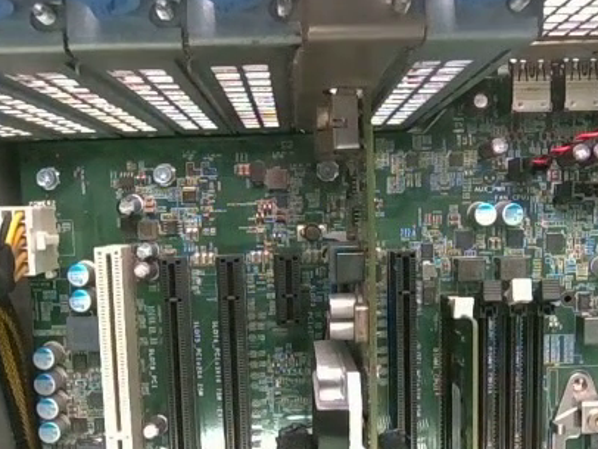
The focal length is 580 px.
[INFO] camera-to-green motherboard at (x=267, y=245) distance: 212mm
[INFO] the point at (x=180, y=178) camera range: 211mm
[INFO] depth of the point at (x=579, y=373): 211mm
[INFO] the point at (x=455, y=370) depth estimate: 201mm
[INFO] the point at (x=106, y=343) distance from viewpoint: 201mm
[INFO] distance between the green motherboard at (x=267, y=245) and the point at (x=180, y=178): 39mm
[INFO] true distance the point at (x=569, y=315) to the point at (x=122, y=184): 171mm
